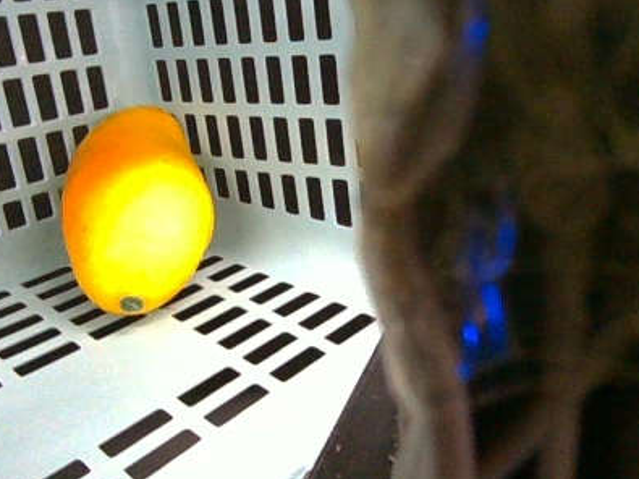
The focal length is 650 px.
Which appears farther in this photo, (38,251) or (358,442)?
(38,251)

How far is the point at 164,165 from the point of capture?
31.1 cm

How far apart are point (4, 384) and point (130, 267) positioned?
6.7 cm

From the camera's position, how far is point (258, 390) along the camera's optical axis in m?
0.257

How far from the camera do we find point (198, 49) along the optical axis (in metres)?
0.331

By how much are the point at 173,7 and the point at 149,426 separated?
20.9 centimetres

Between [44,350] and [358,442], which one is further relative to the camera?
[44,350]

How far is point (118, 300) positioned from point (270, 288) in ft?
0.240

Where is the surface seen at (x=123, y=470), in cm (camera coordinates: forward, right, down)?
(22.3, -6.6, 7.7)

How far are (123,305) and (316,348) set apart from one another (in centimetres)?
8.8

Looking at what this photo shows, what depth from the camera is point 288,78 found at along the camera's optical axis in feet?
1.001

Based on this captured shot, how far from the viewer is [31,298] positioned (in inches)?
12.52

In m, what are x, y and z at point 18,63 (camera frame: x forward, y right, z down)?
(0.314, -0.145, -0.085)

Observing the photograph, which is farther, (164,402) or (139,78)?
(139,78)

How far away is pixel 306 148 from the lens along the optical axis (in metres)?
0.312

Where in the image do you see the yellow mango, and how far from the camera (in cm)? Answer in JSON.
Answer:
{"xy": [138, 209], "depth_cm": 29.5}

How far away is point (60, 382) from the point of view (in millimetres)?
267

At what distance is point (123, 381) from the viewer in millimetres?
266
